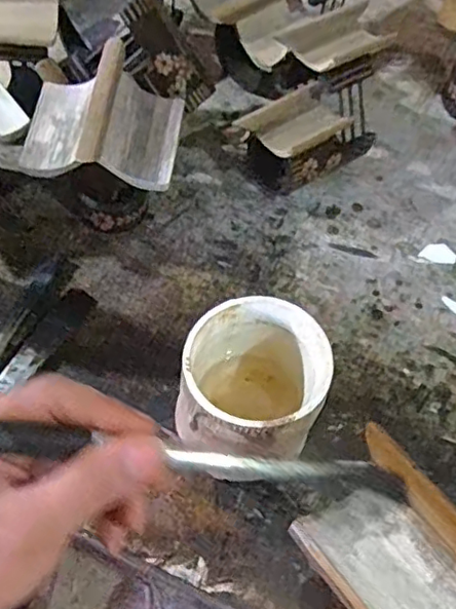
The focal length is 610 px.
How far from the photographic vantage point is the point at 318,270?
584 millimetres

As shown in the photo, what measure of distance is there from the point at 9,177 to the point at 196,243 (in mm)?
187

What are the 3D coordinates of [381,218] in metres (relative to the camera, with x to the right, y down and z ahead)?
(0.147, -0.080, 0.622)

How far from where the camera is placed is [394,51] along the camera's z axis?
2.456ft

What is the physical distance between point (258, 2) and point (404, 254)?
287 mm

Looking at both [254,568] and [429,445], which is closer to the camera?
[254,568]

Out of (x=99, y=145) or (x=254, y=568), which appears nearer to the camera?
(x=254, y=568)

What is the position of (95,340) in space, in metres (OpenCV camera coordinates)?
(-0.115, 0.032, 0.517)

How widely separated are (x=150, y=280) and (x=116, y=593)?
0.57 m

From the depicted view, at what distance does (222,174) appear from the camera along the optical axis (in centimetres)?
64.8

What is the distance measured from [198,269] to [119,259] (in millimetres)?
74

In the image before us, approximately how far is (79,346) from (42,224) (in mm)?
135

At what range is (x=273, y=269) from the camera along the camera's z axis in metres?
0.58

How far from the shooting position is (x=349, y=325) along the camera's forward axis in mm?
554

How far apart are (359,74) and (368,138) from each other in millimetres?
59

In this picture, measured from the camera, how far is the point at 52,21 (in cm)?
58.9

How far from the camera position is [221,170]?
0.65 meters

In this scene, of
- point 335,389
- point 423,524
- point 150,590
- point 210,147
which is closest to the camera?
point 423,524

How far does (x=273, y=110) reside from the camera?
578 mm

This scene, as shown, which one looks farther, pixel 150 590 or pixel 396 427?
pixel 150 590

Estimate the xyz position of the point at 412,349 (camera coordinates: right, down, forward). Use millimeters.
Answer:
(160, 42, 545)

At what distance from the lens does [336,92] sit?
1.925ft

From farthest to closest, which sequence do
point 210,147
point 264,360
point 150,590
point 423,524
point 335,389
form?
point 150,590, point 210,147, point 335,389, point 264,360, point 423,524
